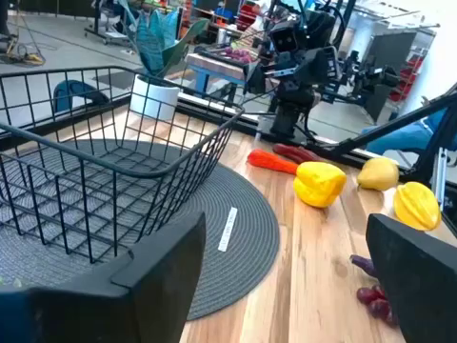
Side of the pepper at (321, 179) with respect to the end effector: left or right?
The answer is right.

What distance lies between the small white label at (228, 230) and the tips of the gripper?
The small white label at (228, 230) is 29.1 centimeters away.

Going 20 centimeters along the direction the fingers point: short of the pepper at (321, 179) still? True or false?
true

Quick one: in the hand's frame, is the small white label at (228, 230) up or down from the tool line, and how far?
In gripper coordinates, the vertical correction needed to align with the small white label at (228, 230) is 14.4 centimeters down.

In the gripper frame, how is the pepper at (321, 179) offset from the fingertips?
In the end effector's own frame, reaching the pepper at (321, 179) takes a move of 7.8 centimeters right, 12.0 centimeters down and 36.2 centimeters forward.

